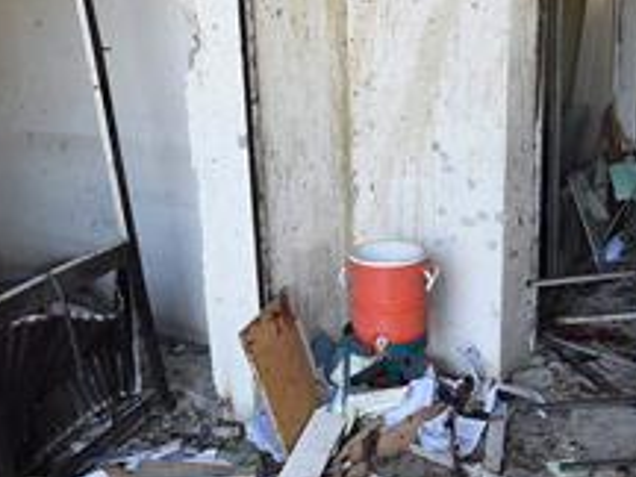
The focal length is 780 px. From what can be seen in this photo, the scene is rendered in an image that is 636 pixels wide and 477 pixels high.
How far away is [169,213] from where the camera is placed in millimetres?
3487

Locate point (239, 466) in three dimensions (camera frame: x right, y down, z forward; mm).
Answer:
(-249, 740, 2599)

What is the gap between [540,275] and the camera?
131 inches

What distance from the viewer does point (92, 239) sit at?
3850mm

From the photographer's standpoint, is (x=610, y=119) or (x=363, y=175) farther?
(x=610, y=119)

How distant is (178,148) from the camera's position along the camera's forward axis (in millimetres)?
3356

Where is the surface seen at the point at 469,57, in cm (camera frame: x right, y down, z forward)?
(54, -64, 270)

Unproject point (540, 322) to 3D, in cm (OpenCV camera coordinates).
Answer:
(97, 36, 336)

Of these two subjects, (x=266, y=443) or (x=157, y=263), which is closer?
(x=266, y=443)

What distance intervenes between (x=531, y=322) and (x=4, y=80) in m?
2.73

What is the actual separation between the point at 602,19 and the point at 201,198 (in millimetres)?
2609

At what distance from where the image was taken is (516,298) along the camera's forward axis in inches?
118

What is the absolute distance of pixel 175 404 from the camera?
3012 mm

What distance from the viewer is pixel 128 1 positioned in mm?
3284

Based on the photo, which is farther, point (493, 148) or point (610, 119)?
point (610, 119)

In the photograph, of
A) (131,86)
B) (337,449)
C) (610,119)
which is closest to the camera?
(337,449)

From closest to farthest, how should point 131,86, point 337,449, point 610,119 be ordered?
point 337,449 → point 131,86 → point 610,119

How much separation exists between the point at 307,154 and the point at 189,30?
602 millimetres

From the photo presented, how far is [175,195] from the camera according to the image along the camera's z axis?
136 inches

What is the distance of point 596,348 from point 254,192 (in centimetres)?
165

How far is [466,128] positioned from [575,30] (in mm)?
1432

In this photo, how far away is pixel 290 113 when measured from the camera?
106 inches

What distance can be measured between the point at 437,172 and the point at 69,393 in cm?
150
